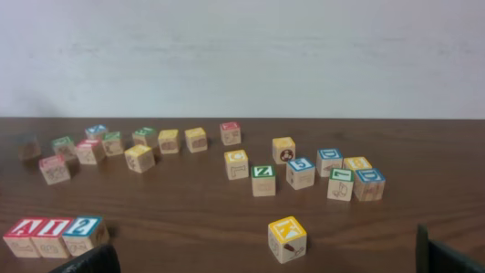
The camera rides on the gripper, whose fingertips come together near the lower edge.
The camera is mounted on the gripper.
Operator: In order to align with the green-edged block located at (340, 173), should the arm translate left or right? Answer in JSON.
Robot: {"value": "right"}
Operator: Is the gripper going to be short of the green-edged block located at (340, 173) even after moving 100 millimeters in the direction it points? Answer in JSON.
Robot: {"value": true}
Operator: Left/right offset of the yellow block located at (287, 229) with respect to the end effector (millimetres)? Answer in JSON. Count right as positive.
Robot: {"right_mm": 23}
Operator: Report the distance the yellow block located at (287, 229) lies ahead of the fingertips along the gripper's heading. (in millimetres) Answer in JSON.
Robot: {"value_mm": 173}
